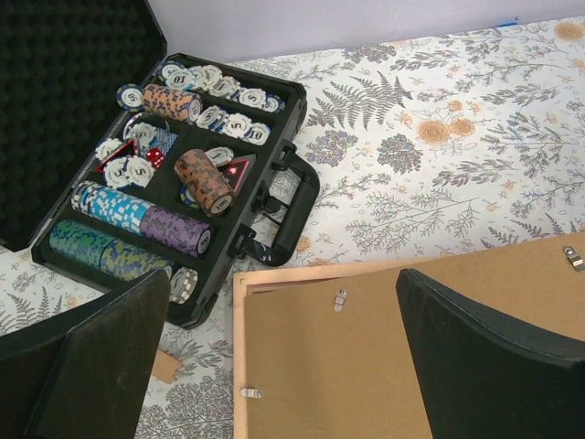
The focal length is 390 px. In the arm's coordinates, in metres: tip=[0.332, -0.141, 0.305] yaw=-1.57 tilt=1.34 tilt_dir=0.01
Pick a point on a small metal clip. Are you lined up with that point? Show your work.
Small metal clip: at (578, 262)
Where the gripper would land if it went straight down: (301, 361)
Error right in the picture ≈ 0.228 m
Error up in the picture ≈ 0.063 m
Picture right, in the arm's axes = (cos(yaw), sin(yaw)) = (cos(-1.57), sin(-1.57)) = (0.001, -1.000)
Picture up, in the arm's axes = (-sin(yaw), cos(yaw)) = (1.000, 0.001)
Move = error right × picture right + error up × picture up = 0.228 × (0.001, -1.000) + 0.063 × (1.000, 0.001) = (0.063, -0.228) m
New position = tip + move = (0.332, -0.141) + (0.063, -0.228) = (0.395, -0.369) m
Distance to move = √(0.063² + (-0.228)²) = 0.237 m
Lined up (within 0.02 m)? 0.237 ≥ 0.02, so no
